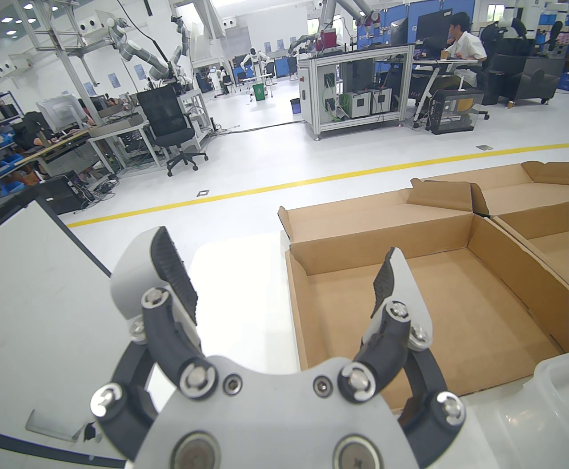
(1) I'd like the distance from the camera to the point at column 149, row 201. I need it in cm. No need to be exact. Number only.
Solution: 239
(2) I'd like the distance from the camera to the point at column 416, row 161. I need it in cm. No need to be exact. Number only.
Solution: 204
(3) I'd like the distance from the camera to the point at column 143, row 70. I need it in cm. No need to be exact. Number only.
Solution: 362
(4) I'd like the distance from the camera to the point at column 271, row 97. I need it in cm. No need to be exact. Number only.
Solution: 539
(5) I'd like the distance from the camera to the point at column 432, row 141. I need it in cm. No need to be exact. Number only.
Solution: 231
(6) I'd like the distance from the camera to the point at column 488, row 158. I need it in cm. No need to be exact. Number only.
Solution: 188
